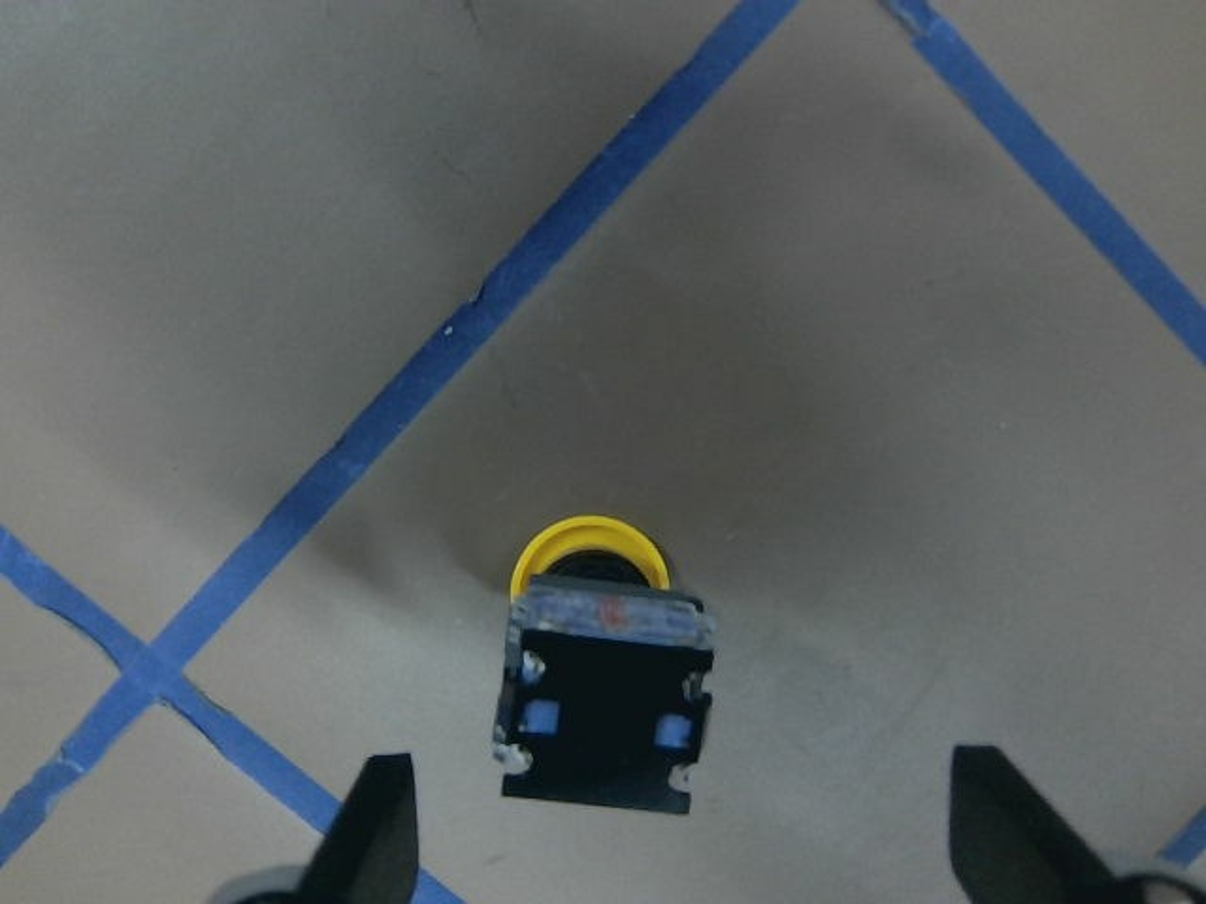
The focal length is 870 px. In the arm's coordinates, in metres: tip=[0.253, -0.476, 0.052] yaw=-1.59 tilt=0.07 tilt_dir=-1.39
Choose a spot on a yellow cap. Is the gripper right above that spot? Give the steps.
Yellow cap: at (585, 532)
Spot straight below the gripper: (676, 768)
Gap right in the image ≈ -0.015 m
Gap up in the image ≈ 0.034 m
Image right, in the arm's axes = (cos(yaw), sin(yaw)) = (cos(-1.59), sin(-1.59)) = (-0.019, -1.000)
Image up, in the arm's axes = (-sin(yaw), cos(yaw)) = (1.000, -0.019)
Move = gap right × image right + gap up × image up = -0.015 × (-0.019, -1.000) + 0.034 × (1.000, -0.019) = (0.034, 0.014) m
New position = tip + move = (0.253, -0.476) + (0.034, 0.014) = (0.287, -0.462) m
Distance to move = √(0.034² + 0.014²) = 0.037 m
Lined up (within 0.02 m)? 0.037 ≥ 0.02, so no
